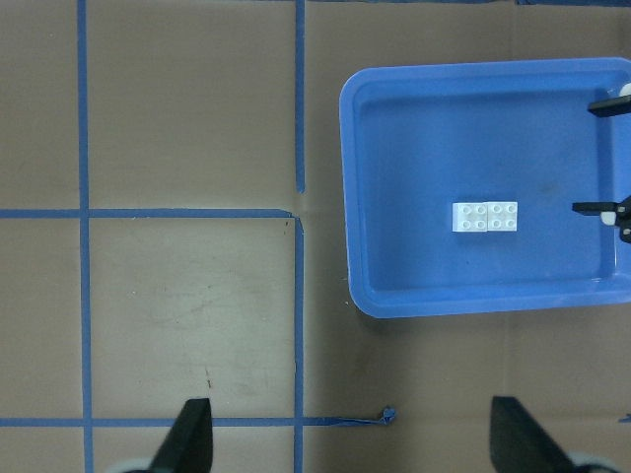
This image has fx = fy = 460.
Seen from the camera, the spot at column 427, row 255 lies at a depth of 519mm.
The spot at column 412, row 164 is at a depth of 514mm.
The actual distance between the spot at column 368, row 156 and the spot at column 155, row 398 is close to 366mm.
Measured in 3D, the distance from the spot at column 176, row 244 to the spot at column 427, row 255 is 283mm.
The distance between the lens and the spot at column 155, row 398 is 521mm.
